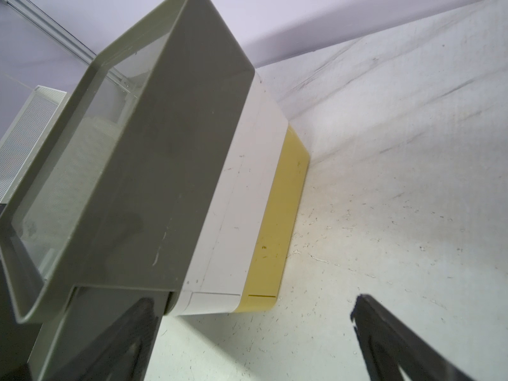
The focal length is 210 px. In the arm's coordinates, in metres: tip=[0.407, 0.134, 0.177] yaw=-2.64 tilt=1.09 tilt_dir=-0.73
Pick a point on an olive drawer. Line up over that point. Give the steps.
Olive drawer: at (136, 164)
Spot straight below the gripper: (338, 315)
Gap right in the image ≈ -0.043 m
Gap up in the image ≈ 0.060 m
Image right, in the arm's axes = (cos(yaw), sin(yaw)) = (cos(-2.64), sin(-2.64)) = (-0.877, -0.481)
Image up, in the arm's axes = (-sin(yaw), cos(yaw)) = (0.481, -0.877)
Move = gap right × image right + gap up × image up = -0.043 × (-0.877, -0.481) + 0.060 × (0.481, -0.877) = (0.067, -0.032) m
New position = tip + move = (0.407, 0.134) + (0.067, -0.032) = (0.474, 0.102) m
Length of the move = √(0.067² + (-0.032)²) = 0.074 m
Lined up before moving (within 0.02 m)? 0.074 ≥ 0.02, so no
